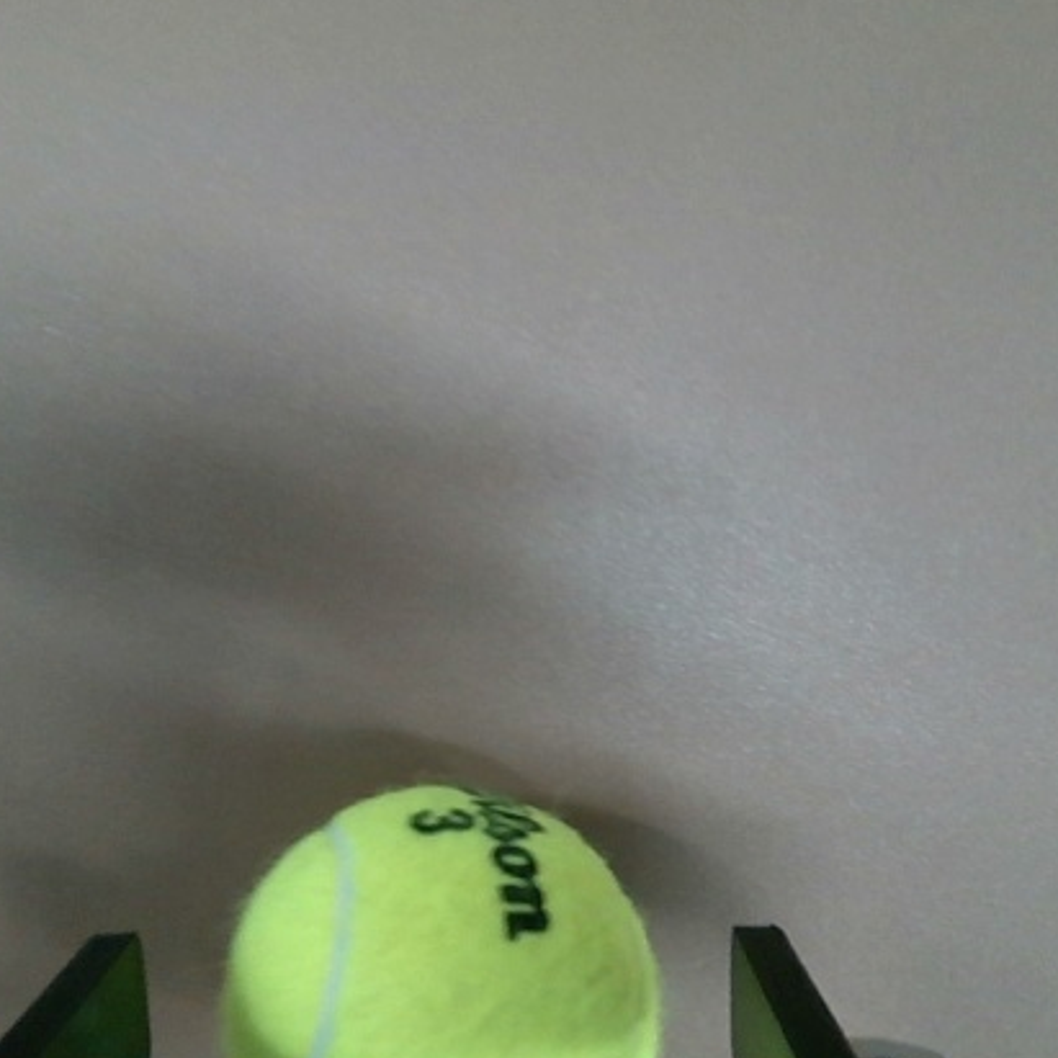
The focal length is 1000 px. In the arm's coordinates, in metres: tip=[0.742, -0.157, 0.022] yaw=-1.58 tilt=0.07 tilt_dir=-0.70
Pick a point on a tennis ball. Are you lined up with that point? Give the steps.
Tennis ball: at (438, 1010)
Spot straight below the gripper: (439, 966)
Gap right in the image ≈ 0.000 m
Gap up in the image ≈ 0.006 m, after correcting for the viewing angle (in raw pixels, the point is below the landing spot)
Image right, in the arm's axes = (cos(yaw), sin(yaw)) = (cos(-1.58), sin(-1.58)) = (-0.009, -1.000)
Image up, in the arm's axes = (-sin(yaw), cos(yaw)) = (1.000, -0.009)
Move = gap right × image right + gap up × image up = 0.000 × (-0.009, -1.000) + 0.006 × (1.000, -0.009) = (0.006, 0.000) m
Target = tip + move = (0.742, -0.157) + (0.006, 0.000) = (0.748, -0.157) m
Length of the move = √(0.006² + 0.000²) = 0.006 m
Lined up (within 0.02 m)? 0.006 < 0.02, so yes
